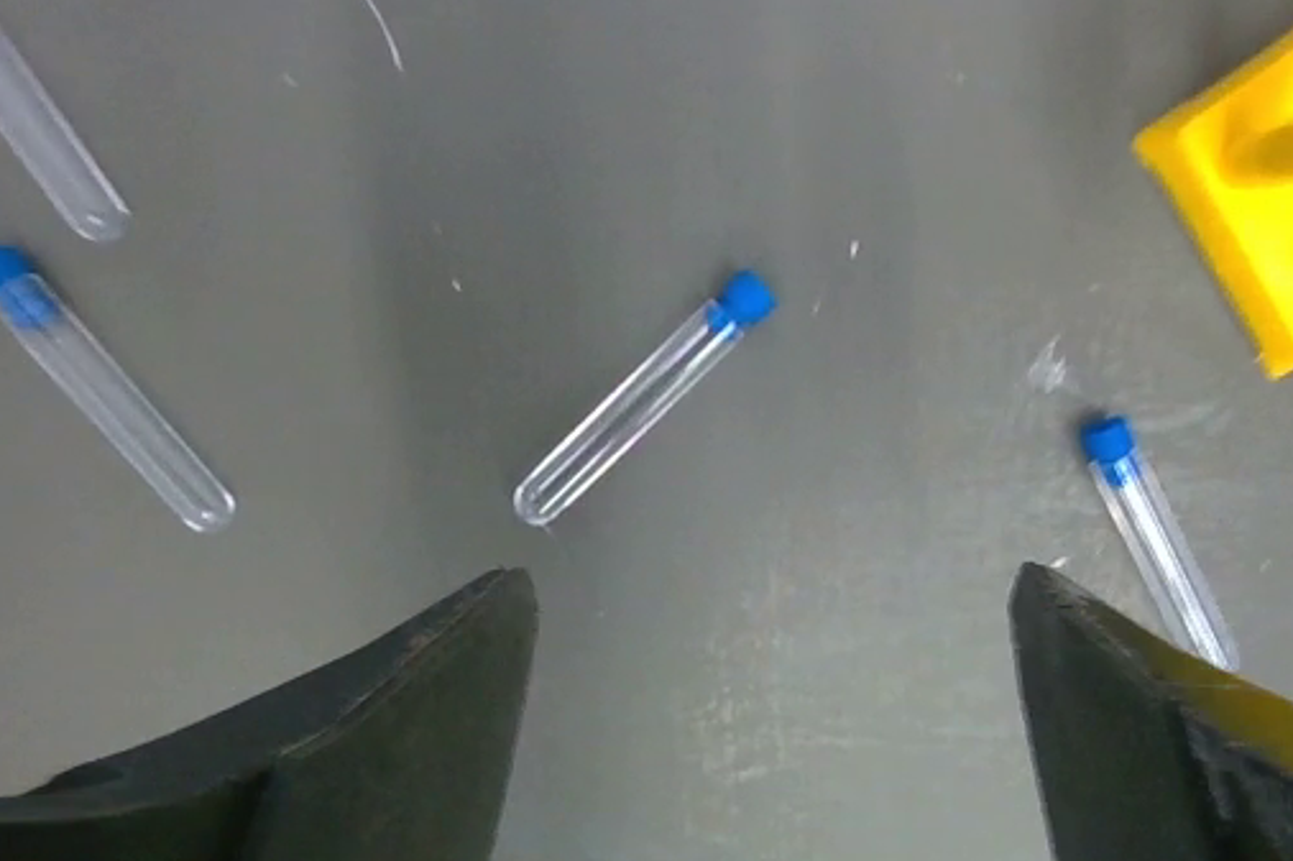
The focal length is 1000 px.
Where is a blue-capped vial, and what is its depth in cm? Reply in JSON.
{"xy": [744, 300], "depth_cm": 25.7}
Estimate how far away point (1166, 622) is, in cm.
29.0
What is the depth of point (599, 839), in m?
0.286
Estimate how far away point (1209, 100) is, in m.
0.258
